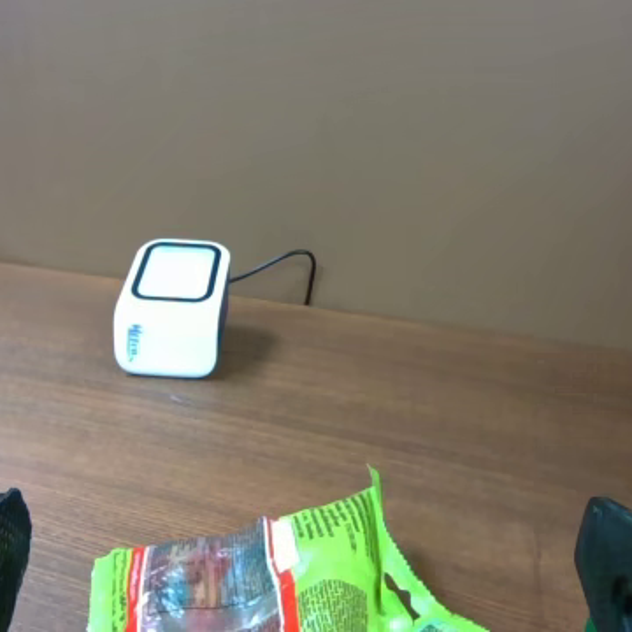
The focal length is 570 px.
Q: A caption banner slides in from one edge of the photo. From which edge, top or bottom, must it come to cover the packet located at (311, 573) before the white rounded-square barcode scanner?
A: bottom
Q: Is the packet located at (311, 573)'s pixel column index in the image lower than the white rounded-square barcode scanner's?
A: no
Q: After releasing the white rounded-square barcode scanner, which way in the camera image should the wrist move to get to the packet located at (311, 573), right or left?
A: right
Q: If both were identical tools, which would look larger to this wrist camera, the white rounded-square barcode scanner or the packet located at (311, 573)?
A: the packet
